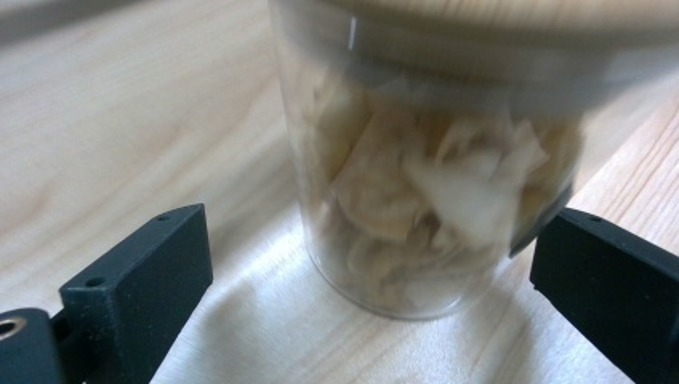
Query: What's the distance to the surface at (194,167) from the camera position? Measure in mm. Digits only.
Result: 155
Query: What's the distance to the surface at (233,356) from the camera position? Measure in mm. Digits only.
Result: 113
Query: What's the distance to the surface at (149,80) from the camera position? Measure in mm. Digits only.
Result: 189
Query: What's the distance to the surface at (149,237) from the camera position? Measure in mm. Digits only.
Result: 73
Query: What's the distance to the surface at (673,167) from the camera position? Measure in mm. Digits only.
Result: 147
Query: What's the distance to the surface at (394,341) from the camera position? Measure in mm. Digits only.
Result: 94
